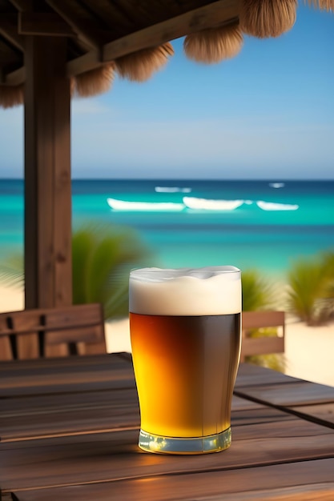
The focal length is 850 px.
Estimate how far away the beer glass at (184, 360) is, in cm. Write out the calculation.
Opposite edges: (182, 268), (182, 454)
True size: about 19.9 cm
Size in pixels = 454 - 268 = 186 px
Distance = focal length * true size / size in pixels = 850 * 19.9 / 186 = 90.9 cm
